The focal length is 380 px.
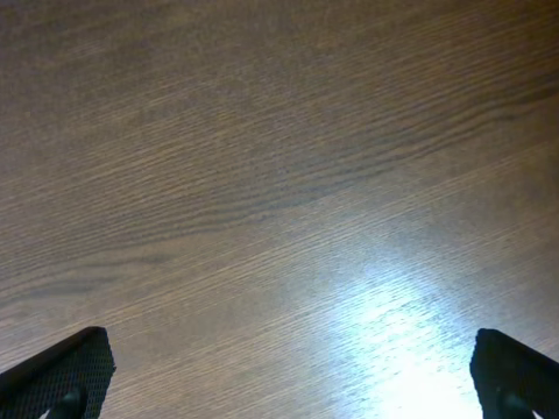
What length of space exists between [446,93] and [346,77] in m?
0.07

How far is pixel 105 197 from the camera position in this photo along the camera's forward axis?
24.1cm

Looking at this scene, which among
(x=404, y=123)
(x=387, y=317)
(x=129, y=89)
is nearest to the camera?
(x=129, y=89)

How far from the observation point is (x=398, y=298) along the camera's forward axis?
0.28 metres

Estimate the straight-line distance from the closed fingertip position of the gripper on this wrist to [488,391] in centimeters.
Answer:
4.8

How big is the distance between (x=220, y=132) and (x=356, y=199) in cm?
10.3

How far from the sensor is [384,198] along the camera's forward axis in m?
0.27

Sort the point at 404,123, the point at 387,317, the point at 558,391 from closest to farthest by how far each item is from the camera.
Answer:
the point at 558,391, the point at 404,123, the point at 387,317

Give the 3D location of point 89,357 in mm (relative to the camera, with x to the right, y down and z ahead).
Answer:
(-43, 34, 86)

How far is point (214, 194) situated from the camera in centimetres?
24.9

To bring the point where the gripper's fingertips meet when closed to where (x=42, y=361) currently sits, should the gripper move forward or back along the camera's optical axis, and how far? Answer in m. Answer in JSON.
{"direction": "back", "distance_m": 0.021}

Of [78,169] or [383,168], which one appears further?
[383,168]

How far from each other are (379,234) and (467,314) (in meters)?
0.10

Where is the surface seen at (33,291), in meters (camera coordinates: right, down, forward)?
(-0.158, 0.053, 0.245)

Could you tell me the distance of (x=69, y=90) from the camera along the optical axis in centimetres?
22.8

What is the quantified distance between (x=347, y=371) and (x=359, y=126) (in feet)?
0.60

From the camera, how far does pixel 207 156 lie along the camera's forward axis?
0.803ft

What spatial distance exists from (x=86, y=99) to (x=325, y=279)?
194 mm

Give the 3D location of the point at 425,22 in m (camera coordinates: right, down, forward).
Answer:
(0.098, -0.125, 0.249)

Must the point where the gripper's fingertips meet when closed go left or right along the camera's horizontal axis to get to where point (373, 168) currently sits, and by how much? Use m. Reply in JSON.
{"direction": "right", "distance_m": 0.063}

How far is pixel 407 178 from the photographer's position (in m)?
0.27

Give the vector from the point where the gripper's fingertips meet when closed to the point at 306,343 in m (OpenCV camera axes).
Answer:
(0.018, 0.064, 0.181)

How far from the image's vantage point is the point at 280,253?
26.2 centimetres

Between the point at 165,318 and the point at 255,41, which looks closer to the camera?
the point at 255,41

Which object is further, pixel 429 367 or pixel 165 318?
pixel 429 367

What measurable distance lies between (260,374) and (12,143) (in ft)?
0.73

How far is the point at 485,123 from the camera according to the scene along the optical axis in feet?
0.87
